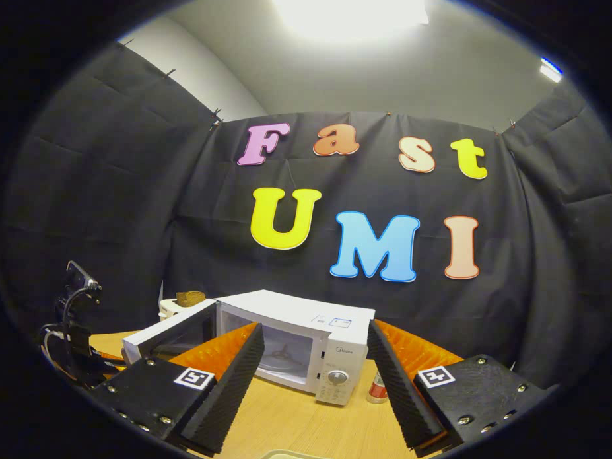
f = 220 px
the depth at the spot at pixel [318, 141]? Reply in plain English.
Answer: Along the camera's viewing axis, the spot at pixel [318, 141] is 105.9 centimetres out.
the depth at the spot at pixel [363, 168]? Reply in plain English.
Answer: Along the camera's viewing axis, the spot at pixel [363, 168] is 93.4 centimetres out.
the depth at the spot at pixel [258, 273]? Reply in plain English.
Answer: Along the camera's viewing axis, the spot at pixel [258, 273] is 94.8 centimetres out.
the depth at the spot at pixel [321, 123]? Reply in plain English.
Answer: Along the camera's viewing axis, the spot at pixel [321, 123] is 109.8 centimetres out.
